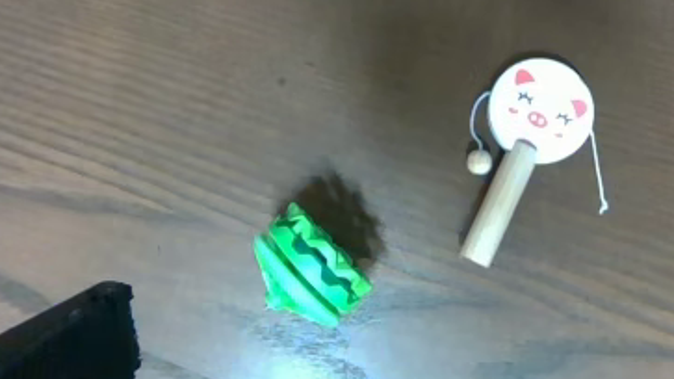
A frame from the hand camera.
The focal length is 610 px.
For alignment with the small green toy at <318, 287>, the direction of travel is left.
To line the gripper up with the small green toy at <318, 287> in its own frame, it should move 4 centimeters left and 10 centimeters down.
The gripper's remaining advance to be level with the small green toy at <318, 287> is 11 centimeters.
